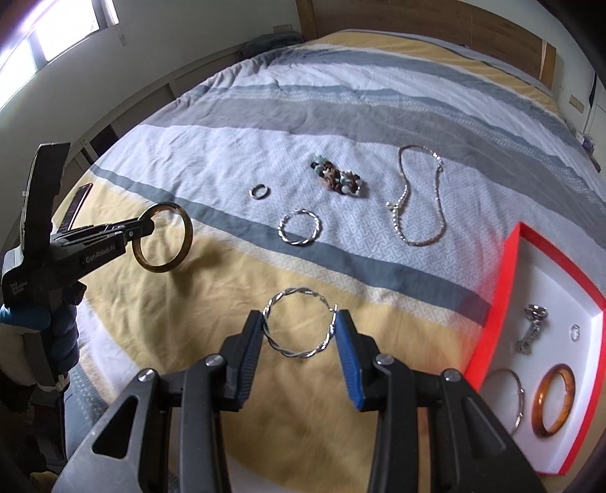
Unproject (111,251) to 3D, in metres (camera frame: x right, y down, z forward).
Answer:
(-0.141, -0.003, 0.133)

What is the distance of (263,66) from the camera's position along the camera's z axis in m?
0.737

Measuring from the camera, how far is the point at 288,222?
229 millimetres

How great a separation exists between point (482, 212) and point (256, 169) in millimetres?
280

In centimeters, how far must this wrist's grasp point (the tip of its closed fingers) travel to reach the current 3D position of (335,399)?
6.6

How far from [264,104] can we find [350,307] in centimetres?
46.6

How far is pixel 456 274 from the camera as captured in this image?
0.167 m

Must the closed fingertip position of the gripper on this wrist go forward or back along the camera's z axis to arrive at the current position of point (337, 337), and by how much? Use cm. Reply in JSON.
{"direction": "back", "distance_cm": 1.9}

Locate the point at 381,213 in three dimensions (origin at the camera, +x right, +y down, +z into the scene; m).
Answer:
(0.079, -0.040, 0.214)

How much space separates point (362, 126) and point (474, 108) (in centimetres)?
35.9

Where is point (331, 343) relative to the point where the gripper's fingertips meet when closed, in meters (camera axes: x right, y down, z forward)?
(0.022, 0.027, 0.029)

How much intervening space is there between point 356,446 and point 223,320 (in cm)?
14.3

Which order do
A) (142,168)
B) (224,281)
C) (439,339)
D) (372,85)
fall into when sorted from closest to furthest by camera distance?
(439,339), (224,281), (142,168), (372,85)

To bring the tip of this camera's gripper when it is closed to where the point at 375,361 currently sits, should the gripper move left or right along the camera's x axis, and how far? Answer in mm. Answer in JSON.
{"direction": "right", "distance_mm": 27}

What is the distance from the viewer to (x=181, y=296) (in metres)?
0.202

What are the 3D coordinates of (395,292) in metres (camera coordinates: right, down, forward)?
(0.075, 0.029, 0.170)

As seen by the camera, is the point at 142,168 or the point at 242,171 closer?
the point at 242,171

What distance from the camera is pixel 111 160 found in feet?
1.361

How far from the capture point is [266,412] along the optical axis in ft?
0.446

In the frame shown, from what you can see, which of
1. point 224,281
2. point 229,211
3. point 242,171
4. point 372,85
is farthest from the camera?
point 372,85

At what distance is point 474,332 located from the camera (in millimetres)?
139

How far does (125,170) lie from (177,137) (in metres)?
0.132

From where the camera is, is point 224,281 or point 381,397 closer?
point 381,397

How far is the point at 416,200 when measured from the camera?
218 millimetres

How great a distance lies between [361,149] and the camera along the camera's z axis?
10.89 inches

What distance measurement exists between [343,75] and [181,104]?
1.629 ft
